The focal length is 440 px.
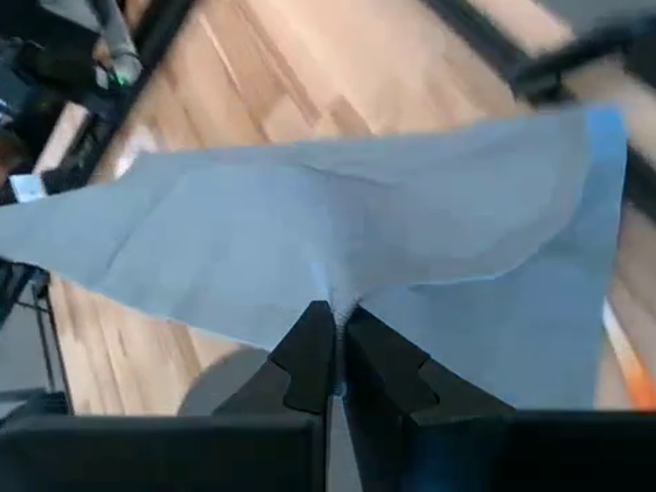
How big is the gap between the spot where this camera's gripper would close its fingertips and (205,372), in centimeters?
41.5

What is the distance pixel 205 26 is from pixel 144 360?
1.410ft

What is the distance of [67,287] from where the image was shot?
0.707 m

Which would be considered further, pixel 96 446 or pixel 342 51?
pixel 342 51

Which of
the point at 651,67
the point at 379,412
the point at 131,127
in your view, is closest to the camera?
the point at 379,412

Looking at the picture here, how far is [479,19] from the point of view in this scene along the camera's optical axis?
0.327m

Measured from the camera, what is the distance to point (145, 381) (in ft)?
1.803

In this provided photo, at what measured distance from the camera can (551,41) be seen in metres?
0.299

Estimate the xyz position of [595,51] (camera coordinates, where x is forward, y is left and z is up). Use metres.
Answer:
(0.266, -0.153, 0.112)

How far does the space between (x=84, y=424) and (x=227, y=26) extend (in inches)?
22.02

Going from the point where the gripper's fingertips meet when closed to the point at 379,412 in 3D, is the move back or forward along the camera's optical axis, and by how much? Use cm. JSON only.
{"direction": "back", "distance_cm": 3.8}

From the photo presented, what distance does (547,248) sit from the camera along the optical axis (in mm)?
277

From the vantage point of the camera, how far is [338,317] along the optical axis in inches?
3.71

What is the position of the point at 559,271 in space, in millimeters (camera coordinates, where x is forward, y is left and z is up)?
(278, -139, -15)

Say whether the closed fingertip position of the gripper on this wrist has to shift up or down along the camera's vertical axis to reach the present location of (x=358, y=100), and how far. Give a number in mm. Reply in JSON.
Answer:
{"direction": "up", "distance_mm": 147}

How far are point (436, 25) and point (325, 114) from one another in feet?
0.385

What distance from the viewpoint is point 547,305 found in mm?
278

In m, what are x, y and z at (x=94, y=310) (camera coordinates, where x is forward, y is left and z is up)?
(0.646, 0.355, -0.099)

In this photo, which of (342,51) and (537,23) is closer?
(537,23)

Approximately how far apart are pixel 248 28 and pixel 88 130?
340mm

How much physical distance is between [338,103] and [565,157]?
20.0 centimetres

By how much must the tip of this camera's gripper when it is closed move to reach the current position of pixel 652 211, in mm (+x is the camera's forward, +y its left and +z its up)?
(155, -182, 38)

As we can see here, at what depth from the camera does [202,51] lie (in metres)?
0.536

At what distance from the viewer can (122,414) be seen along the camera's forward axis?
57.6 cm

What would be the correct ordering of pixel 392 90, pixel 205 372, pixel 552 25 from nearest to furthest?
pixel 552 25 < pixel 392 90 < pixel 205 372

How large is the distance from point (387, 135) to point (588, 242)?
0.551 ft
